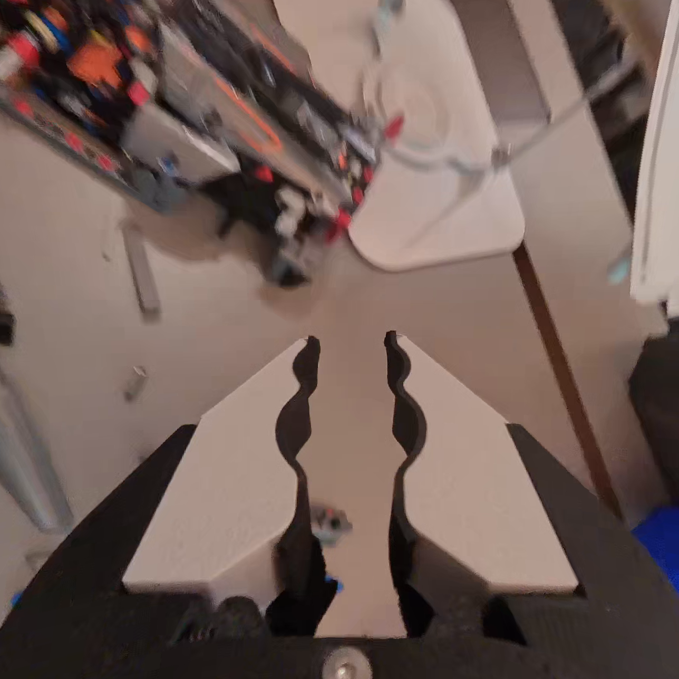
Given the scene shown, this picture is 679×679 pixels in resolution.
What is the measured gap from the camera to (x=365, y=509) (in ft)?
0.797

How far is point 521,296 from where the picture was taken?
34.2 centimetres

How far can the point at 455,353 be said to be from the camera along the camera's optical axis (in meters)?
0.300

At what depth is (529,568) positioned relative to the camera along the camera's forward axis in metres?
0.061

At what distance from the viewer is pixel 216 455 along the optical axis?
0.084 metres

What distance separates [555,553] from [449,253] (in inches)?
10.83

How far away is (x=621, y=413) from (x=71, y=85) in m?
0.442

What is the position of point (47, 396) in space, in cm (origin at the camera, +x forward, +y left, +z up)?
(19.7, 13.4, -2.7)

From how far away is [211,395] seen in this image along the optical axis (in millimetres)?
226

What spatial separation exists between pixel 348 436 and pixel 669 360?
11.57 inches

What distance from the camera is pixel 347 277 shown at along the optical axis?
0.919 feet

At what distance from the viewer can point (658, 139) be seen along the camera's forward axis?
0.163 m

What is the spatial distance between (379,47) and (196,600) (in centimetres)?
37.4

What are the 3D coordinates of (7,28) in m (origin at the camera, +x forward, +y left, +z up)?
(0.217, 0.153, 0.142)

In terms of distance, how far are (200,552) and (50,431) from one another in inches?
6.69

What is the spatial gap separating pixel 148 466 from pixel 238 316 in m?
0.168

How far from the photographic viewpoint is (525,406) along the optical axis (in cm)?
31.4

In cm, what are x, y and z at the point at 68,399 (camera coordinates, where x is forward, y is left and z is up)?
(20.0, 12.6, -2.9)
